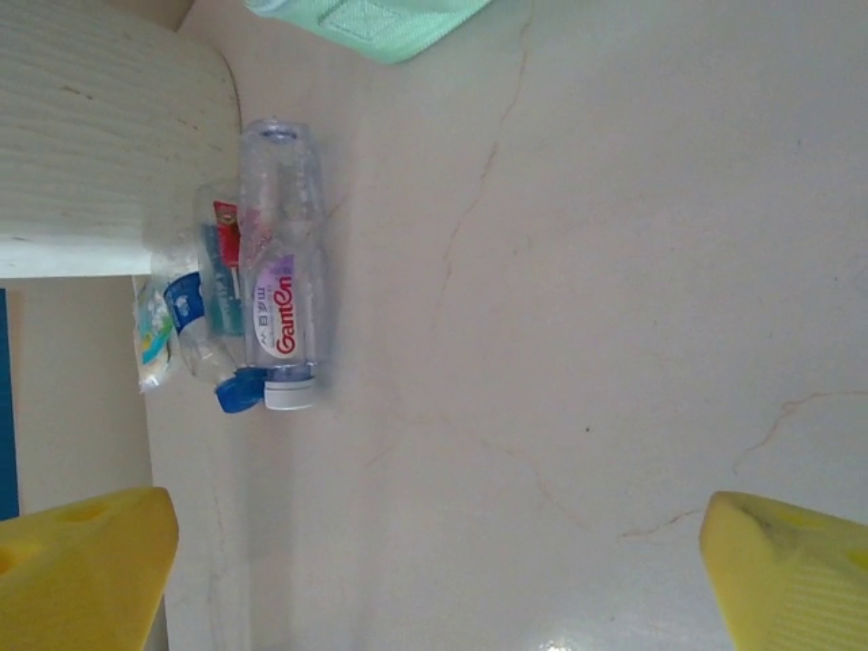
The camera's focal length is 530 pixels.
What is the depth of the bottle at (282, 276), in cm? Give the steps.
Real size: about 18.2 cm
Edge pixels: (278, 120), (286, 408)
Size in the image = sqrt((286 - 278)^2 + (408 - 120)^2) = 288 px
Distance = focal length * real size / size in the image = 530 * 18.2 / 288 = 33.5 cm
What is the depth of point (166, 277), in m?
0.441
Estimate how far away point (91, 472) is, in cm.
66.7
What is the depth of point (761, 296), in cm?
17.9
